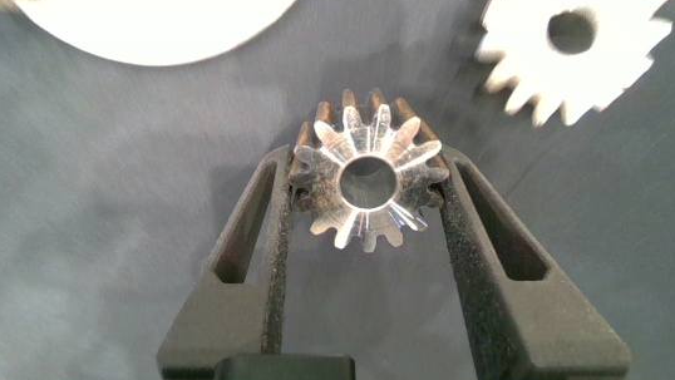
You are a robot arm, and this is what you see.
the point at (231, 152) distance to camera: 158 millimeters
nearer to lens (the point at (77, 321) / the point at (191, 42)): The point at (191, 42)
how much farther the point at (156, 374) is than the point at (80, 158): 38 millimeters
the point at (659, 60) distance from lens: 144 millimeters
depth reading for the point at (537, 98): 124 millimeters
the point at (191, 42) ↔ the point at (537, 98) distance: 115 millimeters
